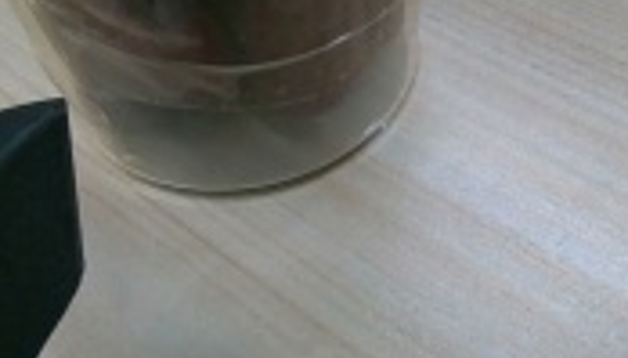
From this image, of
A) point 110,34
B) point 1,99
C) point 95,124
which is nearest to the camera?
point 110,34

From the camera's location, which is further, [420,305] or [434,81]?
[434,81]

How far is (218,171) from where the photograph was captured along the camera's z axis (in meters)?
0.13

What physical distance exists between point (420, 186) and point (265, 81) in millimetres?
33

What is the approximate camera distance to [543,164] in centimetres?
12.8

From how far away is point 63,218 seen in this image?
0.08 meters

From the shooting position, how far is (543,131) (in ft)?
0.43

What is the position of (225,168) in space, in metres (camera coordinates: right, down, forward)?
(-0.014, -0.002, 0.125)

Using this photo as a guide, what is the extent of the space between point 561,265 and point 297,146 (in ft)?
0.14

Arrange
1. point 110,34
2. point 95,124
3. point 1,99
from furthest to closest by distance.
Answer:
point 1,99 > point 95,124 > point 110,34

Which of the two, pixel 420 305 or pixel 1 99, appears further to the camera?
pixel 1 99

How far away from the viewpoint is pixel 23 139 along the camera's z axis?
0.08 metres

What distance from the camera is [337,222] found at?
0.13 meters

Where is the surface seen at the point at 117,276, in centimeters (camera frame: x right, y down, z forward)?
(-3.0, 1.5, 12.6)

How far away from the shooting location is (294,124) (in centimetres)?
12.1

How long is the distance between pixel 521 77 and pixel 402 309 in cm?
4.9

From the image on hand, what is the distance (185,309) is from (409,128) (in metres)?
0.05

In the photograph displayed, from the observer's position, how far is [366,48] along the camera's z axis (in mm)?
117

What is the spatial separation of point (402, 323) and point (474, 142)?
0.03 metres

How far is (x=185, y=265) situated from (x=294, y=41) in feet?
0.13

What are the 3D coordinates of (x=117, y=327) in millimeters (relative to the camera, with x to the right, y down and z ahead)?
(-28, 21, 121)

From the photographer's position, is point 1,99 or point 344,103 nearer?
point 344,103

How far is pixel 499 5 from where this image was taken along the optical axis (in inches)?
5.87
